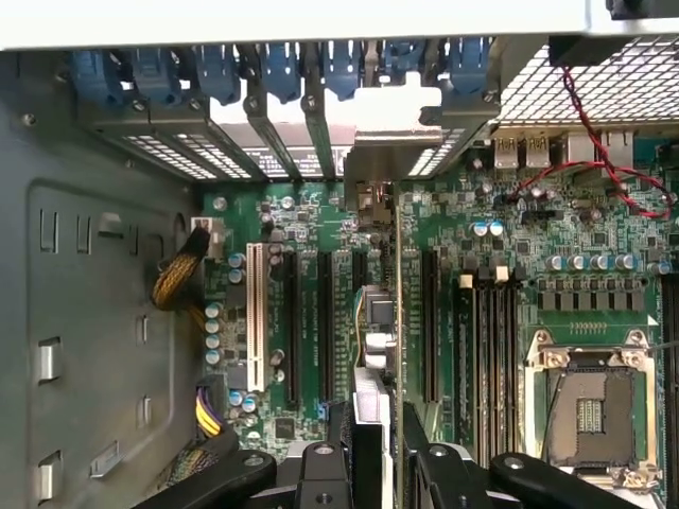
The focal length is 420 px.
### closest to cam between the motherboard at (508, 265) and the surface at (118, 433)?
The surface at (118, 433).

### Kindly provide the distance between the surface at (451, 460) and the motherboard at (508, 265).
175 mm.

### Please compare the surface at (197, 77) and the surface at (195, 145) and say which is nearer to the camera.
The surface at (197, 77).

### Depth of the surface at (474, 243) from the viewer?
252 mm.

